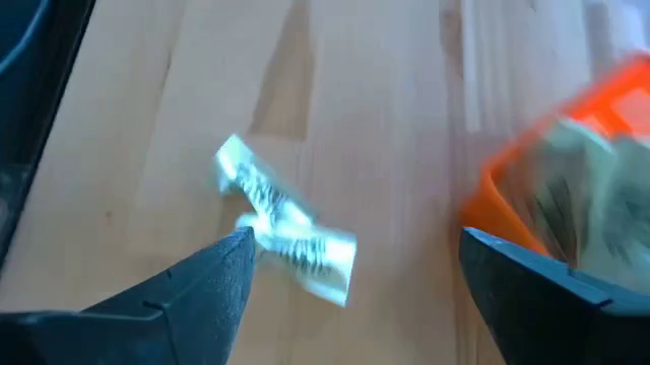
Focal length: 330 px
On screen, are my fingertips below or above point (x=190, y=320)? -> Above.
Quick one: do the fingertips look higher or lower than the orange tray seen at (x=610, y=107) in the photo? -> Lower.
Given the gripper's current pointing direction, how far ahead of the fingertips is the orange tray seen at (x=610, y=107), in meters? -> Approx. 0.117 meters.
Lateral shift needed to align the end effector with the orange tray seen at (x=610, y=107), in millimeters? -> Right: 168 millimeters.
